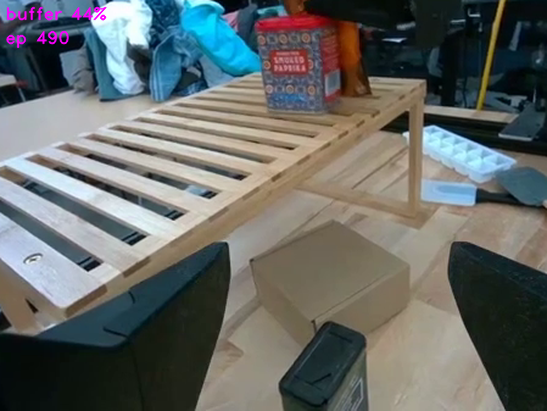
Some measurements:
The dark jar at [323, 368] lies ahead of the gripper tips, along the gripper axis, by 3.5 inches.
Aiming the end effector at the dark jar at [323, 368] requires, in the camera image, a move down.
